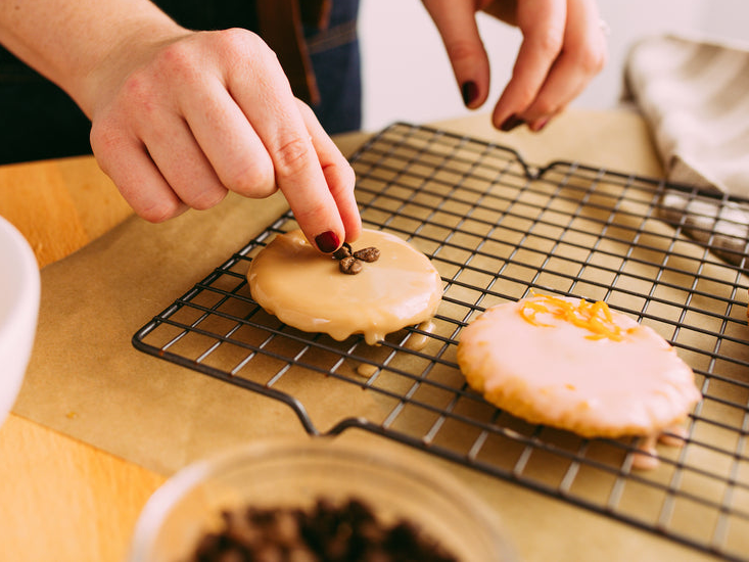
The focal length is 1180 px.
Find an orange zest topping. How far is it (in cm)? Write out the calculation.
Pixel: (573, 315)
Edge pixels: (522, 303), (621, 329)
Span in pixels = √((621 - 522)² + (329 - 303)²) = 102 px
Real span ≈ 3.5 cm
Depth = focal length · real span / span in pixels = 1180 · 3.5 / 102 = 40.5 cm
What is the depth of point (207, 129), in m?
0.406
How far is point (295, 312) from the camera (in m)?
0.406
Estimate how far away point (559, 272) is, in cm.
45.9
